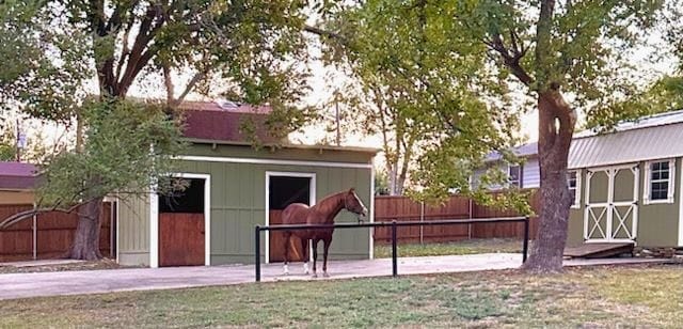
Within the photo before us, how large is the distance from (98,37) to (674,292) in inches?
307

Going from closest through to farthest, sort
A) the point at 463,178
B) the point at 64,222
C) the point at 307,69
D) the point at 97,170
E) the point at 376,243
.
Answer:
the point at 97,170 < the point at 463,178 < the point at 307,69 < the point at 64,222 < the point at 376,243

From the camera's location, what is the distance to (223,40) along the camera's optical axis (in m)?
12.7

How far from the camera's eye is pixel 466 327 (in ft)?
20.9

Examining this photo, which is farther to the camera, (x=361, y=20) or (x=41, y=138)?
(x=41, y=138)

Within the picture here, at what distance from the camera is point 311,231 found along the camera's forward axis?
37.5 feet

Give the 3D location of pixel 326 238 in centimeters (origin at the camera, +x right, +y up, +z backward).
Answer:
(-24, -115, -1154)

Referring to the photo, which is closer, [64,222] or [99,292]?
[99,292]

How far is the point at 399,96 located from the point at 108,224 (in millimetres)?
9781

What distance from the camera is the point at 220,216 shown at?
15.0 metres

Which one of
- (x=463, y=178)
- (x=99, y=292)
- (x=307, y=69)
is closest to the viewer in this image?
(x=99, y=292)

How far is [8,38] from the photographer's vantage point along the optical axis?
299 inches

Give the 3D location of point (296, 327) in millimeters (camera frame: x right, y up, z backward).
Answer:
(-402, -1444, -6586)

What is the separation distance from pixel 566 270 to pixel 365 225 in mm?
3081

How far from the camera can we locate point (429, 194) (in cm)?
1324

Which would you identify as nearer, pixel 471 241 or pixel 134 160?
pixel 134 160

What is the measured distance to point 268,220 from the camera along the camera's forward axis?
50.7ft

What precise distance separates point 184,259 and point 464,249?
306 inches

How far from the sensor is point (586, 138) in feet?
52.6

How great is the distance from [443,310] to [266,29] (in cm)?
762

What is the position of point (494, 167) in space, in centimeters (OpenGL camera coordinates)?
(271, -5, -1312)

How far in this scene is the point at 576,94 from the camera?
411 inches

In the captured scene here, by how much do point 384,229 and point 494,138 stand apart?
11766 mm
